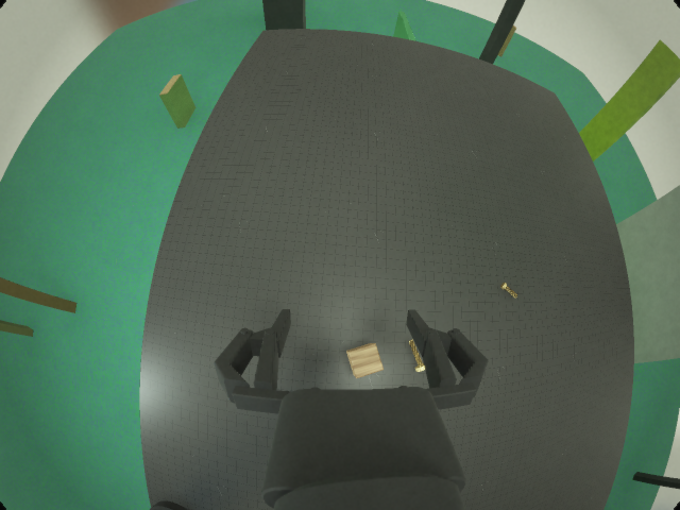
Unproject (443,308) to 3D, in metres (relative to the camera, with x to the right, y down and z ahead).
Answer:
(0.125, 0.065, 0.293)

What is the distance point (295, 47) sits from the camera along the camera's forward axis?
1.503 feet

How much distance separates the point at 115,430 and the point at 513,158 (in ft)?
5.859

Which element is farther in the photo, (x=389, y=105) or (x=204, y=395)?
(x=389, y=105)

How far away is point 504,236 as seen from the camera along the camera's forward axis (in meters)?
0.331

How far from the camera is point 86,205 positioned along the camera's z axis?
3.535 feet

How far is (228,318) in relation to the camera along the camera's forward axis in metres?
0.275

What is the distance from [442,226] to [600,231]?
0.426 meters

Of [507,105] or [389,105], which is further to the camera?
[507,105]

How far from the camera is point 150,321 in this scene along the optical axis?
0.264 meters

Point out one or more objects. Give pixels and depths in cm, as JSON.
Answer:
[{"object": "bolt", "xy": [417, 357], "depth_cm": 26.4}, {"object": "block", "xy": [364, 360], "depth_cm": 24.3}]

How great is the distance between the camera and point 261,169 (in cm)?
34.0

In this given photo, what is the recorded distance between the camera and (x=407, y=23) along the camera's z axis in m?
1.139

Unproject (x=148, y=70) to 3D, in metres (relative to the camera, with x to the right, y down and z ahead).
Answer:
(-1.797, -1.728, 1.536)

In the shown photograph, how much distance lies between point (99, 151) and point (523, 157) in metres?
2.328

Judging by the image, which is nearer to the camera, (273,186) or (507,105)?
(273,186)

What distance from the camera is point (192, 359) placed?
0.255m

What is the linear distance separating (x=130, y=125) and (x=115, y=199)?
66.7 centimetres
